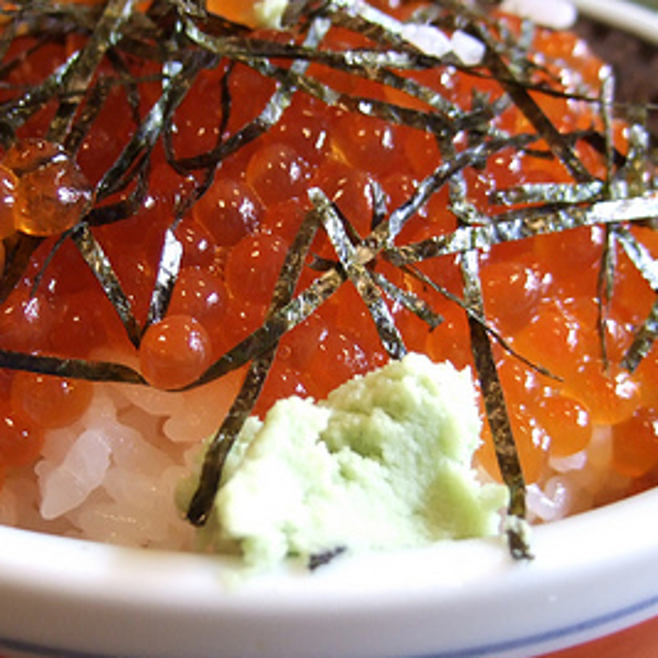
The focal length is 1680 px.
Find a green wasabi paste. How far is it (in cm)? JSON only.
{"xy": [358, 469], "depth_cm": 13.8}
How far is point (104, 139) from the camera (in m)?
0.170
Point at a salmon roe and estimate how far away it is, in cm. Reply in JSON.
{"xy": [139, 232], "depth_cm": 16.4}
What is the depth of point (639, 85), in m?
0.215
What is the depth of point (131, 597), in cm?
13.0
